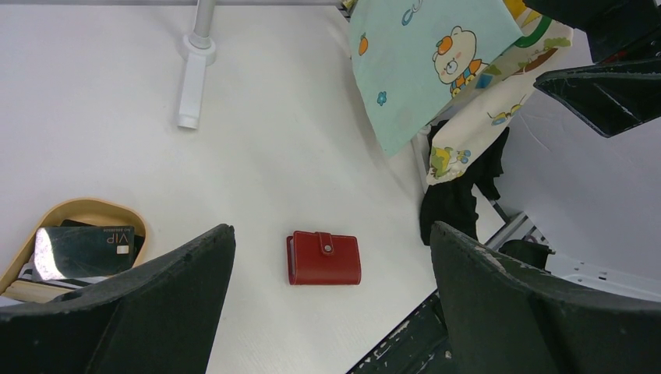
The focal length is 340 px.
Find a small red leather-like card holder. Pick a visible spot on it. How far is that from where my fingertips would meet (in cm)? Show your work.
Where the fingertips would meet: at (331, 230), depth: about 14.9 cm
Small red leather-like card holder: at (322, 253), depth: about 48.2 cm
Ahead = object depth - fingertip depth = 48.2 - 14.9 = 33.3 cm
Right of the fingertips: about -1.7 cm
Down from the fingertips: about 7.5 cm
Distance = sqrt(ahead^2 + right^2 + down^2) = sqrt(33.3^2 + (-1.7)^2 + 7.5^2) = 34.2 cm
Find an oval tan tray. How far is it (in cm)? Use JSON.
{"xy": [90, 210], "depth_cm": 38.3}
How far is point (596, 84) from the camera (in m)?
0.237
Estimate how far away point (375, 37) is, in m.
0.607
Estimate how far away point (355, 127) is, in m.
0.684
